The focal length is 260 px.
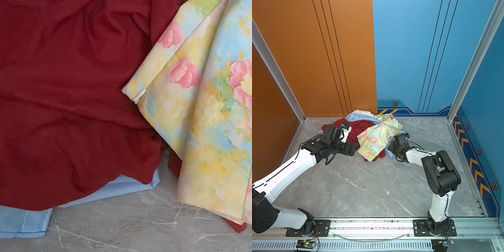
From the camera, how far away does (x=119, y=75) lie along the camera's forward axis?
29.4 cm

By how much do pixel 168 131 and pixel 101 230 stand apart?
0.125m

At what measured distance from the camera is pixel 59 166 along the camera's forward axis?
275 mm

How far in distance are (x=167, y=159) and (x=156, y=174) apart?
2.7cm

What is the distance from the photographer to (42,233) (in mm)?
292

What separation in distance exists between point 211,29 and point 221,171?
0.135 meters

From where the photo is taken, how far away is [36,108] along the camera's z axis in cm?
28.6

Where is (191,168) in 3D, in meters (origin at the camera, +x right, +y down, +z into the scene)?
(0.061, 0.037, 0.234)

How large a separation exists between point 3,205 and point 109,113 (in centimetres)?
12.5

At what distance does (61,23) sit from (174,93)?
13.5 cm

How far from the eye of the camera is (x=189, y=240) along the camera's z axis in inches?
10.37

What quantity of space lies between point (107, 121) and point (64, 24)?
10.3 cm

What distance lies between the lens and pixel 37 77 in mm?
279

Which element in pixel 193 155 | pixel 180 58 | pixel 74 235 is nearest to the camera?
pixel 193 155

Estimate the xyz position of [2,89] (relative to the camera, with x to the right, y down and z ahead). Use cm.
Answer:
(-10.4, -2.8, 27.5)

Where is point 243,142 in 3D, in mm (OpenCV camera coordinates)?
(112, 14, 229)

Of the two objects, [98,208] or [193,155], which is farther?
[98,208]

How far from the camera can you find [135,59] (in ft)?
0.983

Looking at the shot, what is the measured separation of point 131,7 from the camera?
11.59 inches

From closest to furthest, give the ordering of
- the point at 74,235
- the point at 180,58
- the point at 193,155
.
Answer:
the point at 193,155, the point at 180,58, the point at 74,235

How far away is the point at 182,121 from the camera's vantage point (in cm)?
26.2

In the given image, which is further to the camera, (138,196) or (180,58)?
(138,196)

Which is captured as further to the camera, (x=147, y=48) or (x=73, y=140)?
(x=147, y=48)
